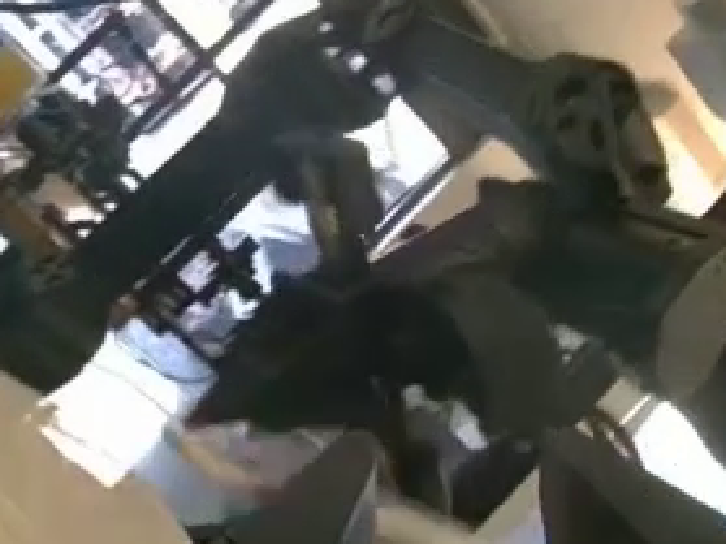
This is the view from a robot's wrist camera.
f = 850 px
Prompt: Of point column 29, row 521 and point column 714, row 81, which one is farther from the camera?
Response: point column 714, row 81

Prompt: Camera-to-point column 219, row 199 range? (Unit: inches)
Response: 23.6 inches

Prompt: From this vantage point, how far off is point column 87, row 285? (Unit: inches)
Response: 23.3 inches

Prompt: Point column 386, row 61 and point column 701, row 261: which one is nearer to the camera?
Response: point column 701, row 261

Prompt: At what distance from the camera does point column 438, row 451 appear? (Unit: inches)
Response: 13.8 inches

